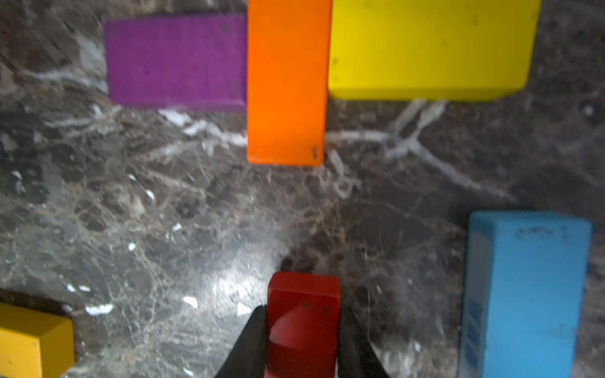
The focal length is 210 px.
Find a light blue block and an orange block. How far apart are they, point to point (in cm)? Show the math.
Light blue block: at (523, 295), depth ≈ 7.3 cm
Orange block: at (286, 82), depth ≈ 7.5 cm
Gap in the image plane ≈ 10.7 cm
Depth gap = 7.5 − 7.3 = 0.2 cm
Total distance = √(gap in the image plane² + depth gap²) = √(10.7² + 0.2²) = 10.7 cm
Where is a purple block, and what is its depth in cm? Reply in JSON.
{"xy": [177, 59], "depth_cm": 8.0}
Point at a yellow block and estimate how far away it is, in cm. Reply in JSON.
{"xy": [429, 49], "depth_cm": 6.7}
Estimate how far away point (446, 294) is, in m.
0.091
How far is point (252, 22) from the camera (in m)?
0.074
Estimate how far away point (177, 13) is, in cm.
9.1
